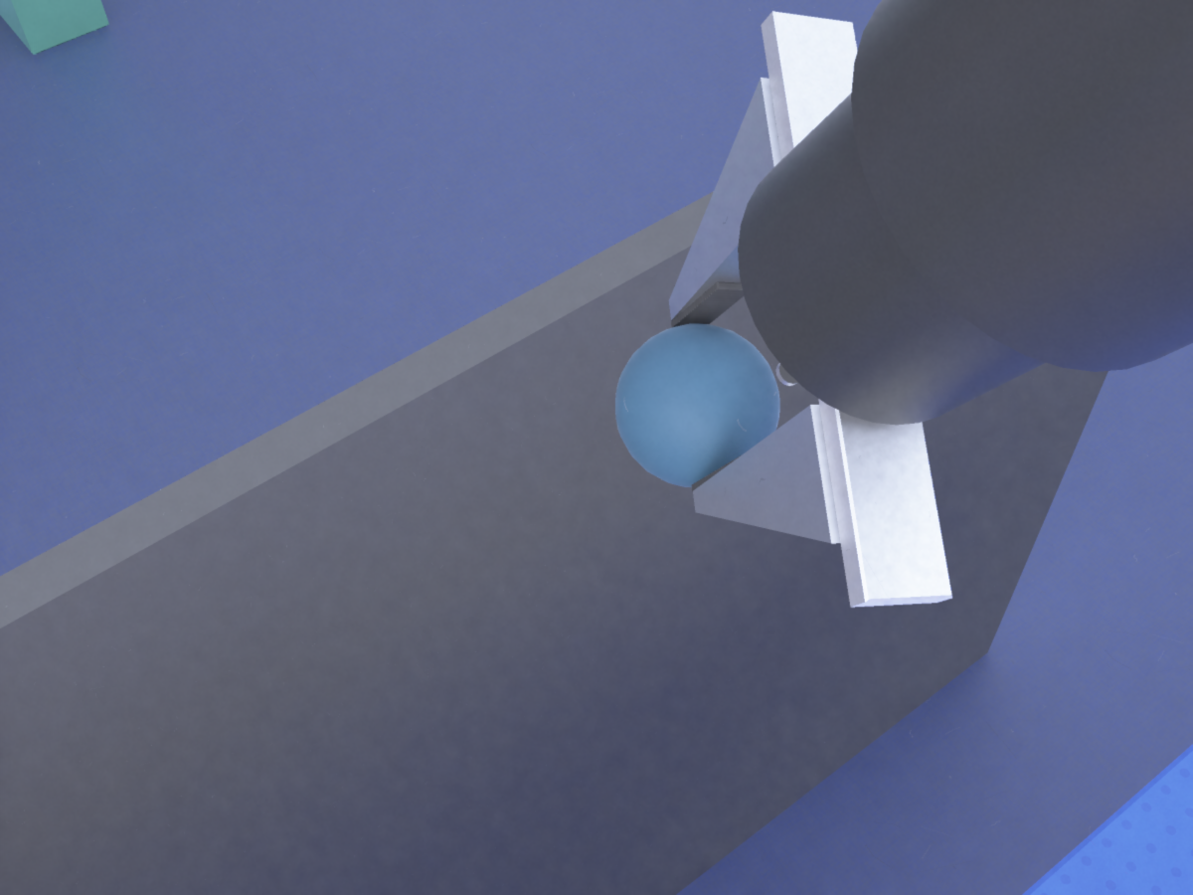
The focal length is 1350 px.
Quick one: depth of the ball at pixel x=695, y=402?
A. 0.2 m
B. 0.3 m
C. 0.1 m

B

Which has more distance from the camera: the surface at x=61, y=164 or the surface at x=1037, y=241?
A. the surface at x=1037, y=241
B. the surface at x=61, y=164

B

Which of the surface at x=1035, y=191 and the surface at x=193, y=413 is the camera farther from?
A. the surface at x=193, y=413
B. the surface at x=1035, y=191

A

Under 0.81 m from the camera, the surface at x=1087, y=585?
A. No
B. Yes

A

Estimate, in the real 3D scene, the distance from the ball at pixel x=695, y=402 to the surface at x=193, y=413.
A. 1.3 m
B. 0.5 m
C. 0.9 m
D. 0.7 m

A

